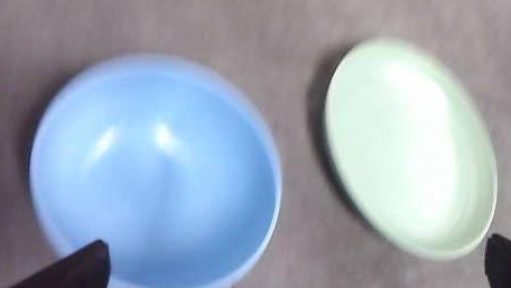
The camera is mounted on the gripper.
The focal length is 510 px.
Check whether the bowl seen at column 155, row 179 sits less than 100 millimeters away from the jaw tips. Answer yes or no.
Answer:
No
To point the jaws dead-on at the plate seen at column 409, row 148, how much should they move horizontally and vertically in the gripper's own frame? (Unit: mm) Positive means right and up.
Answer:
[99, -109]
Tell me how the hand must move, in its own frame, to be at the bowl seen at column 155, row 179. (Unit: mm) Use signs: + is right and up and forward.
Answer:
[-94, -75, 191]
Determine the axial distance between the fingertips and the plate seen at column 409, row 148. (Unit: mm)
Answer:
325
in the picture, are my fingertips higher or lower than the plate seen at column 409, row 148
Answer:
Lower
